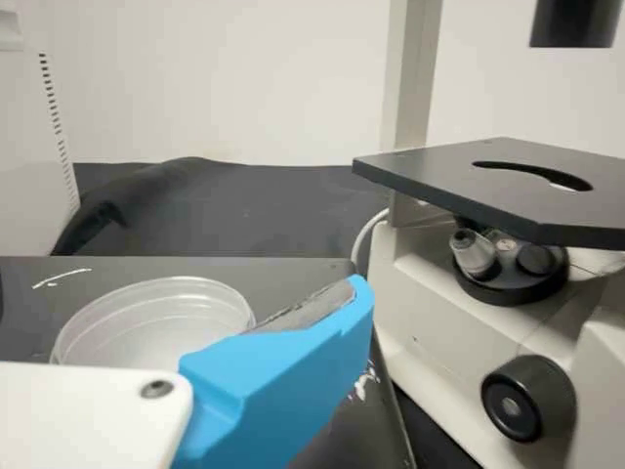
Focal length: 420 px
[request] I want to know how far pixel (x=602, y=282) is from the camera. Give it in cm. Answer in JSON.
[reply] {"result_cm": 27.9}
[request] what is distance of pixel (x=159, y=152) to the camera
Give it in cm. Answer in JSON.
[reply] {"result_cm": 112.0}
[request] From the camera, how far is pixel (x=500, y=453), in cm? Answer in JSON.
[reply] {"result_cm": 27.8}
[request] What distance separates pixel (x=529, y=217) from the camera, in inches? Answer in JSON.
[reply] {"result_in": 8.3}
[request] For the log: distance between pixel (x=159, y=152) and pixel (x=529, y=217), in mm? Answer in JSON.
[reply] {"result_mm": 1062}
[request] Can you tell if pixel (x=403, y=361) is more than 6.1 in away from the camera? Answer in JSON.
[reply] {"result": true}
